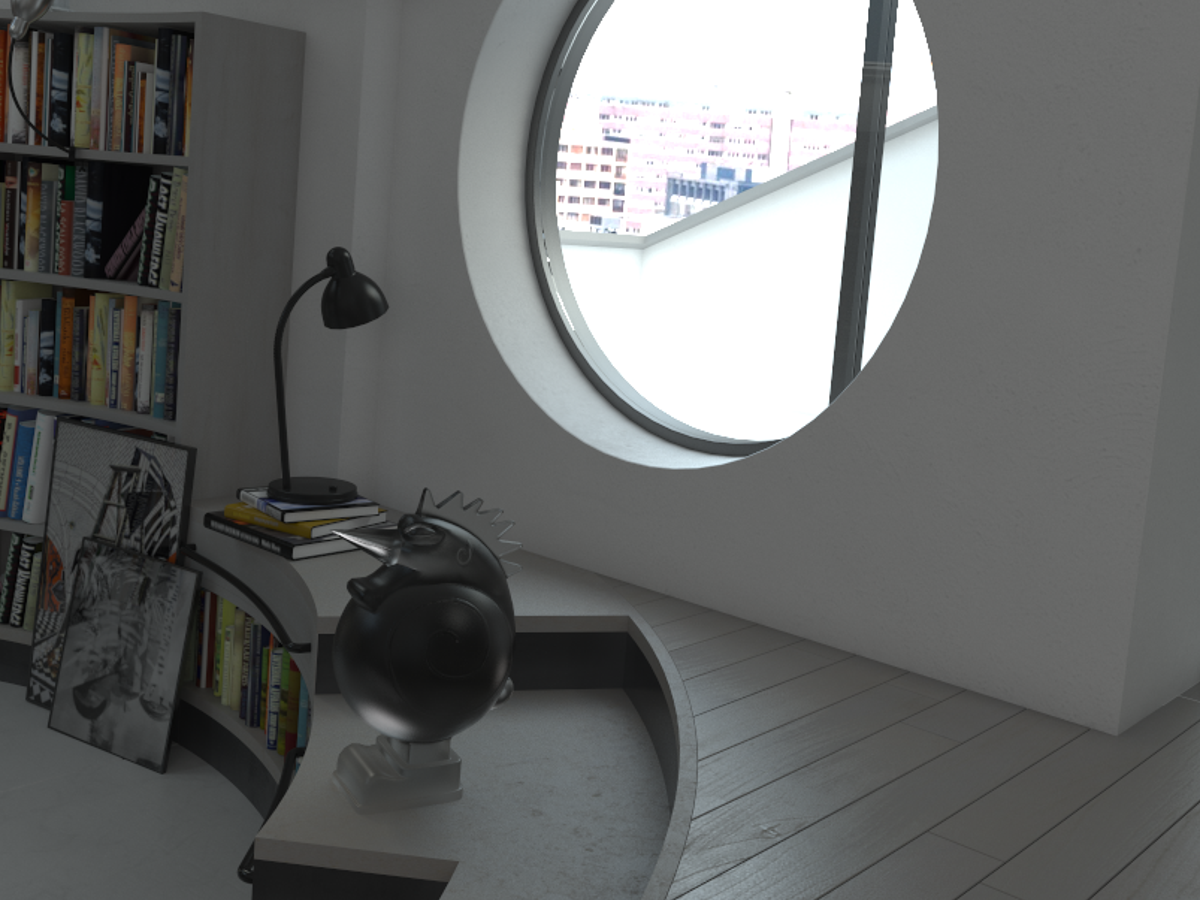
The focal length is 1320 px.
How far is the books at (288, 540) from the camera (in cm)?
349.4
